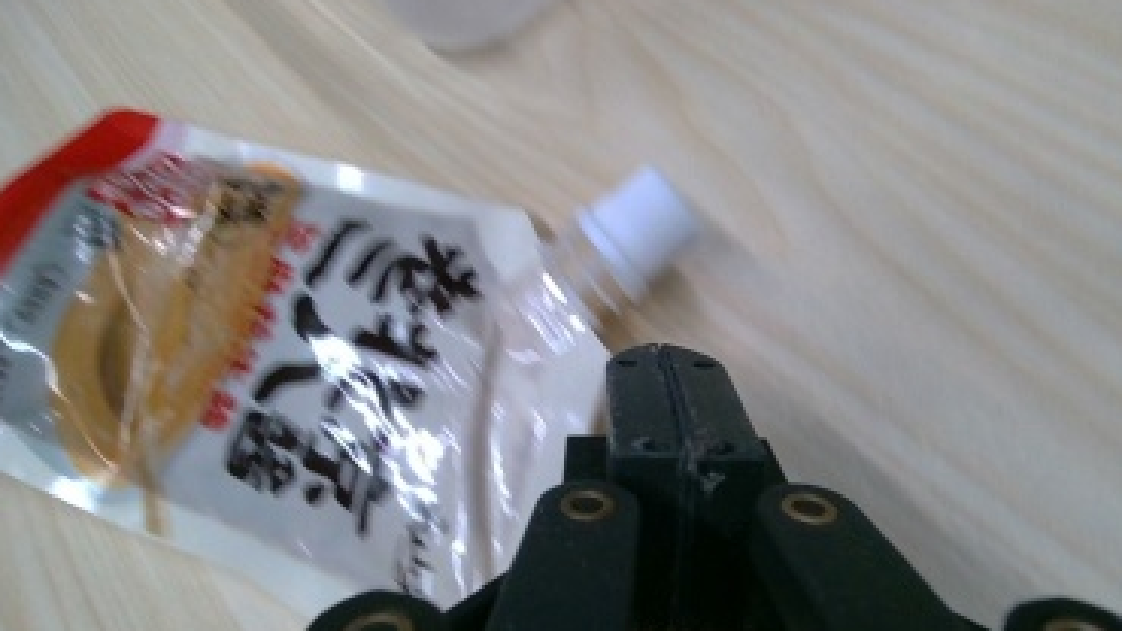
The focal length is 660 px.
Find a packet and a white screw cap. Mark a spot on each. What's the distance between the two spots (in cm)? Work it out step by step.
Packet: pixel (280, 356), depth ≈ 14.6 cm
White screw cap: pixel (641, 222), depth ≈ 13.7 cm
Gap in the image plane ≈ 8.4 cm
Depth gap = 14.6 - 13.7 = 0.9 cm
Straight-line distance = √(gap in the image plane² + depth gap²) = √(8.4² + 0.9²) = 8.4 cm
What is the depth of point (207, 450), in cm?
14.4
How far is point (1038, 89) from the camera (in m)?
0.140
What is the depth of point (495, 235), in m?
0.147
